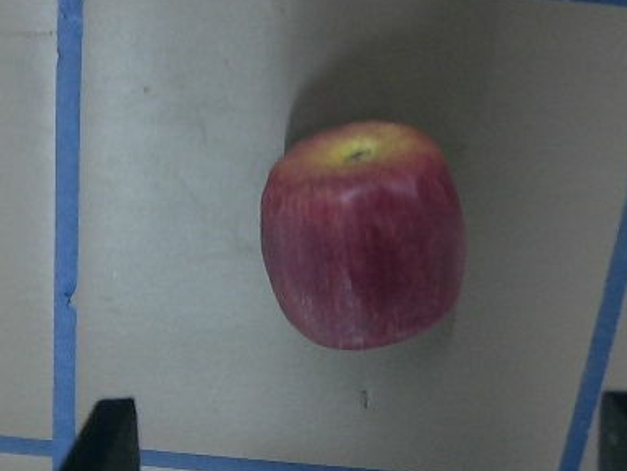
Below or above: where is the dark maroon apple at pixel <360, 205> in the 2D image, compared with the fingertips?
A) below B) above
B
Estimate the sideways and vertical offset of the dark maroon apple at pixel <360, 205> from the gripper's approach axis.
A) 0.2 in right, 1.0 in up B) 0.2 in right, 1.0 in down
A
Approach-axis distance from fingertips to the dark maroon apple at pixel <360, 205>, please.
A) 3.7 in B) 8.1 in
A
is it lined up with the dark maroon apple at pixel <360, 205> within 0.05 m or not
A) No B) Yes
B
